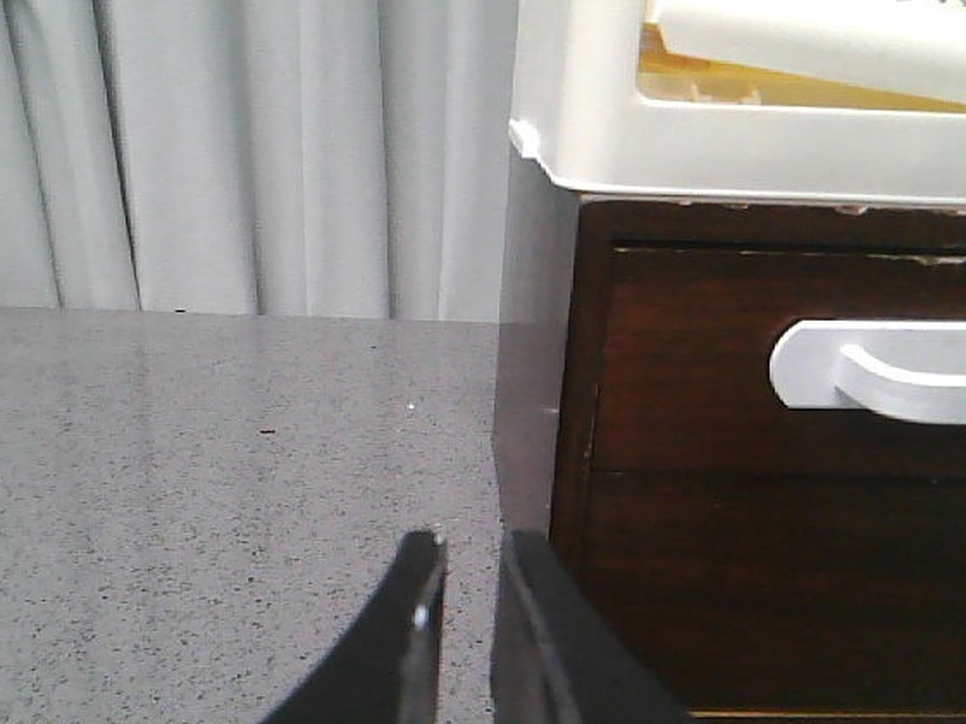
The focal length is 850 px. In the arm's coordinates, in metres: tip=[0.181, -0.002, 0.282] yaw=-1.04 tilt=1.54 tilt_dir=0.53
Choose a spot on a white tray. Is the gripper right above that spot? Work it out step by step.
White tray: at (610, 133)
Where the gripper would land: below the image
Gap right in the image ≈ 0.044 m
Gap up in the image ≈ 0.169 m
Image right, in the arm's axes = (cos(yaw), sin(yaw)) = (cos(-1.04), sin(-1.04)) = (0.506, -0.862)
Image up, in the arm's axes = (-sin(yaw), cos(yaw)) = (0.862, 0.506)
Move = gap right · image right + gap up · image up = 0.044 · (0.506, -0.862) + 0.169 · (0.862, 0.506) = (0.168, 0.048) m
New position = tip + move = (0.181, -0.002) + (0.168, 0.048) = (0.349, 0.046) m
Distance to move = √(0.168² + 0.048²) = 0.175 m
Lined up (within 0.02 m)? 0.175 ≥ 0.02, so no
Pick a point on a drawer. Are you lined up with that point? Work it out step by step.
Drawer: at (801, 350)
Where the gripper would land: below the image
Gap right in the image ≈ 0.109 m
Gap up in the image ≈ 0.155 m
Image right, in the arm's axes = (cos(yaw), sin(yaw)) = (cos(-1.04), sin(-1.04)) = (0.506, -0.862)
Image up, in the arm's axes = (-sin(yaw), cos(yaw)) = (0.862, 0.506)
Move = gap right · image right + gap up · image up = 0.109 · (0.506, -0.862) + 0.155 · (0.862, 0.506) = (0.189, -0.016) m
New position = tip + move = (0.181, -0.002) + (0.189, -0.016) = (0.370, -0.018) m
Distance to move = √(0.189² + (-0.016)²) = 0.190 m
Lined up (within 0.02 m)? 0.190 ≥ 0.02, so no
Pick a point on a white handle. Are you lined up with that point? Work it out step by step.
White handle: at (894, 366)
Where the gripper would land: below the image
Gap right in the image ≈ 0.137 m
Gap up in the image ≈ 0.151 m
Image right, in the arm's axes = (cos(yaw), sin(yaw)) = (cos(-1.04), sin(-1.04)) = (0.506, -0.862)
Image up, in the arm's axes = (-sin(yaw), cos(yaw)) = (0.862, 0.506)
Move = gap right · image right + gap up · image up = 0.137 · (0.506, -0.862) + 0.151 · (0.862, 0.506) = (0.199, -0.042) m
New position = tip + move = (0.181, -0.002) + (0.199, -0.042) = (0.380, -0.044) m
Distance to move = √(0.199² + (-0.042)²) = 0.203 m
Lined up (within 0.02 m)? 0.203 ≥ 0.02, so no
